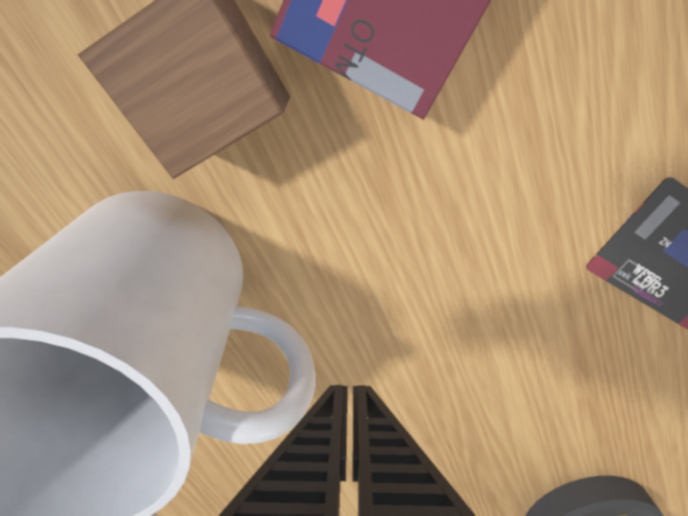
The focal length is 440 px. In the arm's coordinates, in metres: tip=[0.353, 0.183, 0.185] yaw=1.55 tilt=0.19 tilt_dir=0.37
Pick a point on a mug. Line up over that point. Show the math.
Mug: at (144, 322)
Going straight down, the gripper lands at: (333, 215)
Gap right in the image ≈ -0.055 m
Gap up in the image ≈ 0.002 m
Image right, in the arm's axes = (cos(yaw), sin(yaw)) = (cos(1.55), sin(1.55)) = (0.021, 1.000)
Image up, in the arm's axes = (-sin(yaw), cos(yaw)) = (-1.000, 0.021)
Move = gap right * image right + gap up * image up = -0.055 * (0.021, 1.000) + 0.002 * (-1.000, 0.021) = (-0.003, -0.055) m
Target = tip + move = (0.353, 0.183) + (-0.003, -0.055) = (0.350, 0.128) m
Distance to move = sqrt((-0.003)^2 + (-0.055)^2) = 0.055 m
Already lined up (within 0.02 m)? 0.055 >= 0.02, so no
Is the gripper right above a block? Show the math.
Block: at (187, 78)
Going straight down, the gripper lands at: (333, 215)
Gap right in the image ≈ -0.044 m
Gap up in the image ≈ 0.060 m
Image right, in the arm's axes = (cos(yaw), sin(yaw)) = (cos(1.55), sin(1.55)) = (0.021, 1.000)
Image up, in the arm's axes = (-sin(yaw), cos(yaw)) = (-1.000, 0.021)
Move = gap right * image right + gap up * image up = -0.044 * (0.021, 1.000) + 0.060 * (-1.000, 0.021) = (-0.061, -0.043) m
Target = tip + move = (0.353, 0.183) + (-0.061, -0.043) = (0.292, 0.140) m
Distance to move = sqrt((-0.061)^2 + (-0.043)^2) = 0.075 m
Lined up (within 0.02 m)? 0.075 >= 0.02, so no
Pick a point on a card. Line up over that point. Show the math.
Card: at (652, 253)
Going straight down, the gripper lands at: (333, 215)
Gap right in the image ≈ 0.155 m
Gap up in the image ≈ -0.024 m
Image right, in the arm's axes = (cos(yaw), sin(yaw)) = (cos(1.55), sin(1.55)) = (0.021, 1.000)
Image up, in the arm's axes = (-sin(yaw), cos(yaw)) = (-1.000, 0.021)
Move = gap right * image right + gap up * image up = 0.155 * (0.021, 1.000) + (-0.024) * (-1.000, 0.021) = (0.027, 0.154) m
Target = tip + move = (0.353, 0.183) + (0.027, 0.154) = (0.380, 0.337) m
Distance to move = sqrt(0.027^2 + 0.154^2) = 0.156 m
Already lined up (within 0.02 m)? 0.156 >= 0.02, so no
